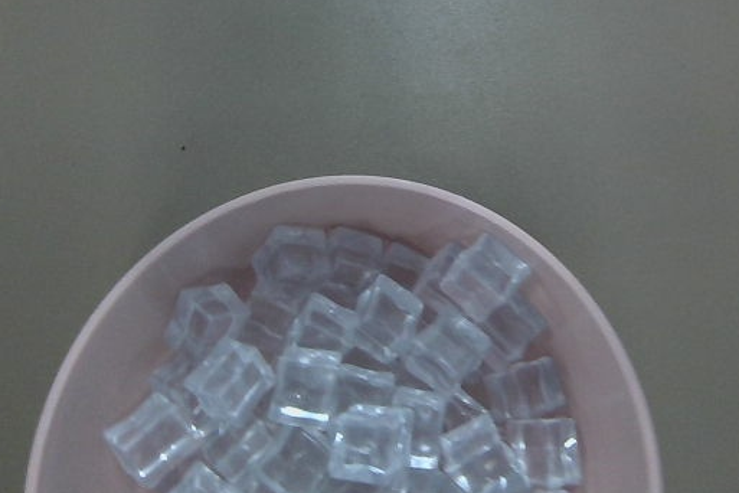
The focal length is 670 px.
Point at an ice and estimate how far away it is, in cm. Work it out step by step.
Pixel: (369, 434)
Endpoints: (332, 441), (408, 447)
Size in the image = √((408 - 332)² + (447 - 441)²) = 76 px
Actual size ≈ 2.7 cm
Depth = focal length · actual size / size in the image = 670 · 2.7 / 76 = 23.8 cm
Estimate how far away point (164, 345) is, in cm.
24.9
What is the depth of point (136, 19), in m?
0.354
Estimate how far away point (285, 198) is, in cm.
23.5
